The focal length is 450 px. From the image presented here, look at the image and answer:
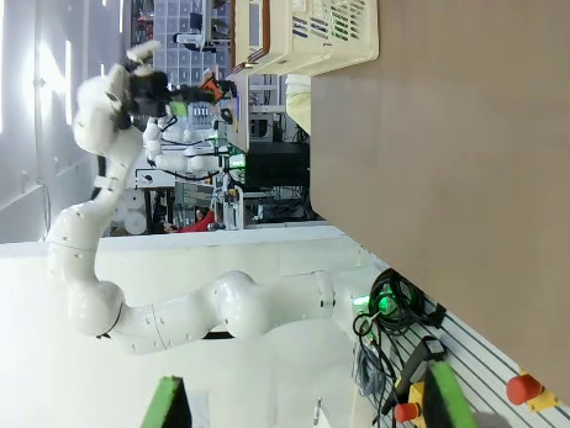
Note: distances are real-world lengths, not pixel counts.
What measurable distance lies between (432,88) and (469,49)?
9.8cm

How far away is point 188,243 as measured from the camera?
182.9 centimetres

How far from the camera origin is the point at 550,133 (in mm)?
385

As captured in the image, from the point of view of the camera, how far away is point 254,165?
2.717 meters

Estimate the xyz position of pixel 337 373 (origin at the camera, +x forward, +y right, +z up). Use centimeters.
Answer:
(193.0, 24.2, -72.1)

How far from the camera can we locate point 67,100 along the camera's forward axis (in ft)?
11.011

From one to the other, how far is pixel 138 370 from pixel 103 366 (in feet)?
0.507

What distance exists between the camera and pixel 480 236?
0.510 metres

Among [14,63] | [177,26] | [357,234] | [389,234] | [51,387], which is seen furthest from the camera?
[177,26]

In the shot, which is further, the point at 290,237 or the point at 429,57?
the point at 290,237

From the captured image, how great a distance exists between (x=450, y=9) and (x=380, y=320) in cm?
64.7

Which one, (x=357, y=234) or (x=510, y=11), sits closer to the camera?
(x=510, y=11)

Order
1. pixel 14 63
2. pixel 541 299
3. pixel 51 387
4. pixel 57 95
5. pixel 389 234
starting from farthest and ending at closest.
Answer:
pixel 57 95, pixel 14 63, pixel 51 387, pixel 389 234, pixel 541 299

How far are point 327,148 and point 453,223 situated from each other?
0.502 metres

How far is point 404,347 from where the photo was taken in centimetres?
91.1

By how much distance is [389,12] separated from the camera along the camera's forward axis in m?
0.688

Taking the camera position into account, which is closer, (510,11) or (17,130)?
(510,11)

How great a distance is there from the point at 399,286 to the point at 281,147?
6.569 feet

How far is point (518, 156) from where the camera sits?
436 millimetres

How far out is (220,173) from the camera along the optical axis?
2.784 meters

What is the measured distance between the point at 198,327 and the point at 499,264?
26.46 inches

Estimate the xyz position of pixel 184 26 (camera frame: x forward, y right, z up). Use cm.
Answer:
(434.7, -104.4, 198.9)

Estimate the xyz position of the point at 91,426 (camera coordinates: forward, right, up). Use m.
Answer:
(1.699, -0.859, -0.940)
